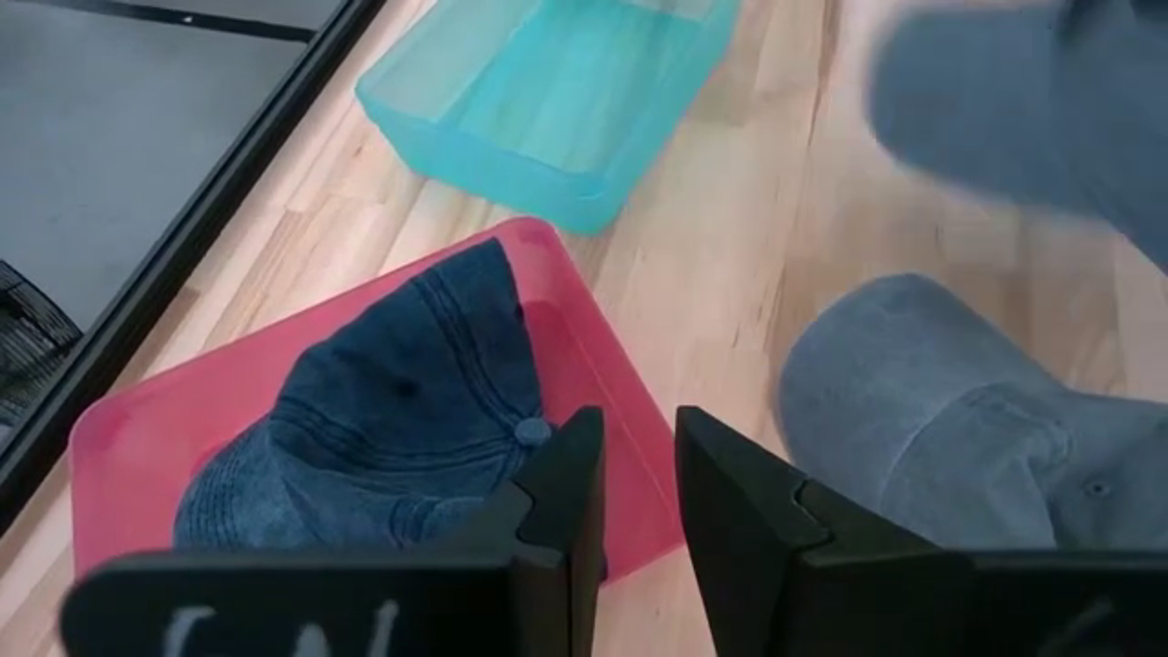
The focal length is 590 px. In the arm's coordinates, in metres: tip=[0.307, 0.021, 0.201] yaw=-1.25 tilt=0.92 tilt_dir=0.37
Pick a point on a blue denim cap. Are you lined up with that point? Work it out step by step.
Blue denim cap: pixel (393, 429)
Where the gripper would land if lowered straight down: (642, 607)
Offset right in the picture ~ -0.107 m
Offset up in the picture ~ 0.062 m
Picture right, in the arm's axes = (cos(yaw), sin(yaw)) = (cos(-1.25), sin(-1.25)) = (0.315, -0.949)
Picture up, in the arm's axes = (-sin(yaw), cos(yaw)) = (0.949, 0.315)
Move = offset right * picture right + offset up * picture up = -0.107 * (0.315, -0.949) + 0.062 * (0.949, 0.315) = (0.025, 0.121) m
New position = tip + move = (0.307, 0.021) + (0.025, 0.121) = (0.332, 0.142) m
Distance to move = sqrt(0.025**2 + 0.121**2) = 0.124 m
Lined up (within 0.02 m)? 0.124 >= 0.02, so no
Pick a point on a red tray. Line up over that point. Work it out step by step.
Red tray: pixel (603, 347)
Where the gripper would land if lowered straight down: (642, 607)
Offset right in the picture ~ -0.016 m
Offset up in the picture ~ 0.118 m
Picture right, in the arm's axes = (cos(yaw), sin(yaw)) = (cos(-1.25), sin(-1.25)) = (0.315, -0.949)
Picture up, in the arm's axes = (-sin(yaw), cos(yaw)) = (0.949, 0.315)
Move = offset right * picture right + offset up * picture up = -0.016 * (0.315, -0.949) + 0.118 * (0.949, 0.315) = (0.107, 0.052) m
New position = tip + move = (0.307, 0.021) + (0.107, 0.052) = (0.414, 0.073) m
Distance to move = sqrt(0.107**2 + 0.052**2) = 0.119 m
Lined up to begin with (within 0.02 m)? 0.119 >= 0.02, so no
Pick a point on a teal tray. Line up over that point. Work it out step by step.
Teal tray: pixel (550, 92)
Where the gripper would land if lowered straight down: (642, 607)
Offset right in the picture ~ -0.055 m
Offset up in the picture ~ 0.362 m
Picture right, in the arm's axes = (cos(yaw), sin(yaw)) = (cos(-1.25), sin(-1.25)) = (0.315, -0.949)
Picture up, in the arm's axes = (-sin(yaw), cos(yaw)) = (0.949, 0.315)
Move = offset right * picture right + offset up * picture up = -0.055 * (0.315, -0.949) + 0.362 * (0.949, 0.315) = (0.326, 0.166) m
New position = tip + move = (0.307, 0.021) + (0.326, 0.166) = (0.633, 0.187) m
Distance to move = sqrt(0.326**2 + 0.166**2) = 0.366 m
Lined up to begin with (within 0.02 m)? 0.366 >= 0.02, so no
